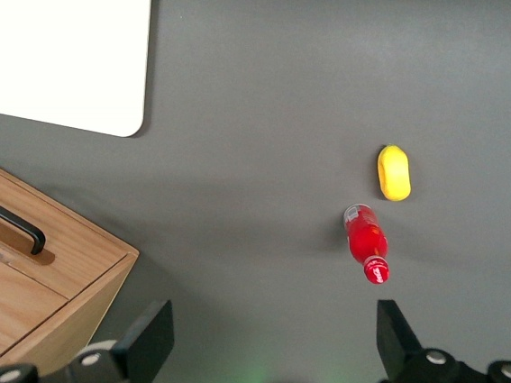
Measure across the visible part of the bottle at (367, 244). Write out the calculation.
Physical span ≈ 4.9 cm
Edges: (351, 252), (384, 236)
Apparent span = √((384 - 351)² + (252 - 236)²) = 37 px
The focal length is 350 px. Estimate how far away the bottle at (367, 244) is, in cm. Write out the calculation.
Distance from the camera = focal length · physical span / apparent span = 350 · 4.9 / 37 = 46.4 cm
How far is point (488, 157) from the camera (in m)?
0.54
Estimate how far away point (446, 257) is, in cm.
58.8
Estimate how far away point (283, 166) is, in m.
0.56
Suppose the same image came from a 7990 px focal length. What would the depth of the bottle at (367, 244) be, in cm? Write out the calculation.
Distance from the camera = focal length · physical span / apparent span = 7990 · 4.9 / 37 = 1058.1 cm
